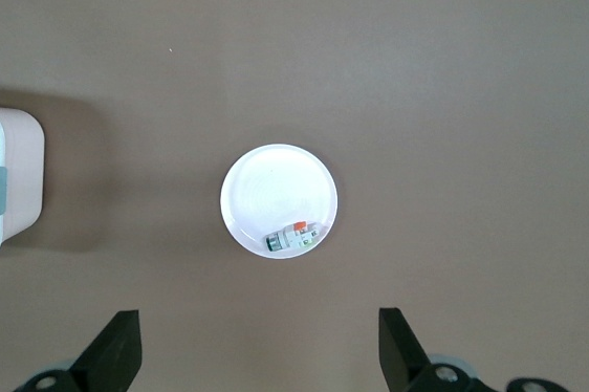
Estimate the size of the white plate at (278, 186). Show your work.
Real size ≈ 18.4 cm
Edge pixels: (220, 201), (336, 201)
Size in the image = 336 - 220 = 116 px
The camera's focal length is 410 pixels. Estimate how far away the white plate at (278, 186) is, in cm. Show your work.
Depth = focal length × real size / size in the image = 410 × 18.4 / 116 = 65.0 cm
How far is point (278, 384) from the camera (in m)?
0.701
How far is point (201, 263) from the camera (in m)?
0.675
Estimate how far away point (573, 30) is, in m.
0.613
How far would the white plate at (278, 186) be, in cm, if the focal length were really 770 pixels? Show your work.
Depth = focal length × real size / size in the image = 770 × 18.4 / 116 = 122.1 cm
